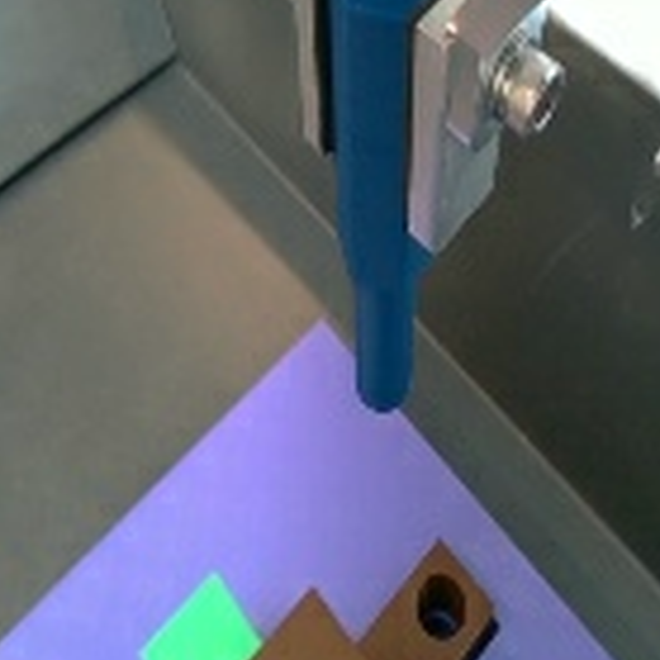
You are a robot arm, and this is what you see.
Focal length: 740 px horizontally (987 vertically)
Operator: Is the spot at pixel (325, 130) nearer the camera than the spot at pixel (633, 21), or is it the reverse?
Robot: spot at pixel (325, 130)
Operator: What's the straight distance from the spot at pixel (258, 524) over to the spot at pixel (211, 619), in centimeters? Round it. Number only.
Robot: 7
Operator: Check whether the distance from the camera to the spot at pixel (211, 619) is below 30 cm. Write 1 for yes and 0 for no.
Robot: 1
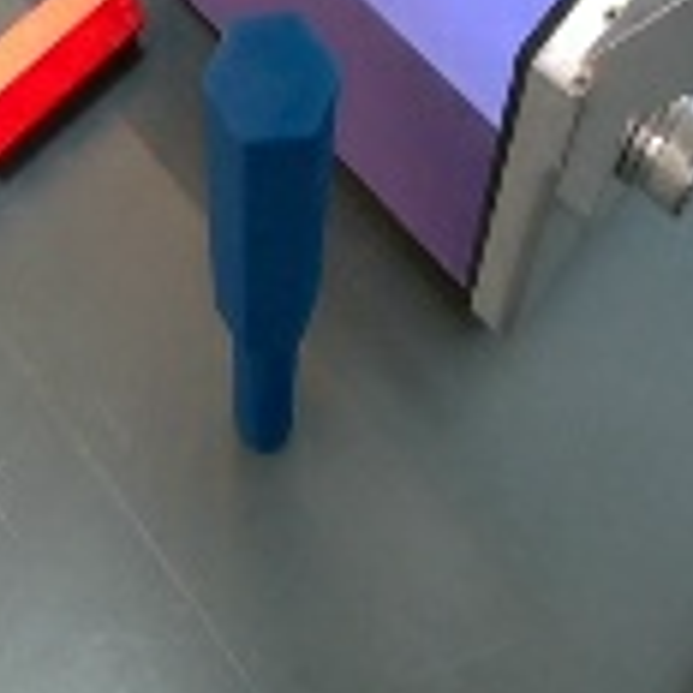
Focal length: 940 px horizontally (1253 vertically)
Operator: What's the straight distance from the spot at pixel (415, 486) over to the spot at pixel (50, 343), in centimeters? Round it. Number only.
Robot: 10
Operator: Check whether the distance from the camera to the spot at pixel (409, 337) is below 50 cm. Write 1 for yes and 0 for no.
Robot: 1
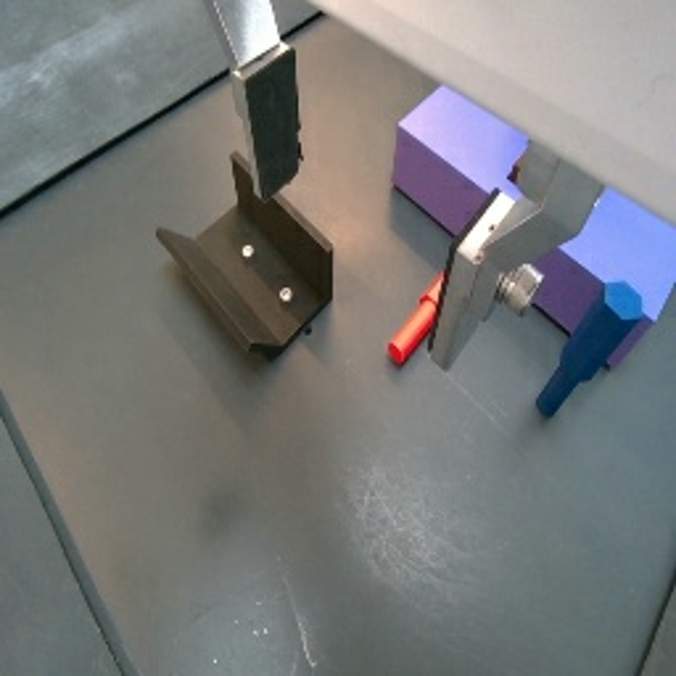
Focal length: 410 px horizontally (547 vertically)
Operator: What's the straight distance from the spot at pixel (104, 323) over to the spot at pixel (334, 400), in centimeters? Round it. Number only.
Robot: 20
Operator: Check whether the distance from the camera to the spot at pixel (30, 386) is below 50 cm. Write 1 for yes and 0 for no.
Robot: 1
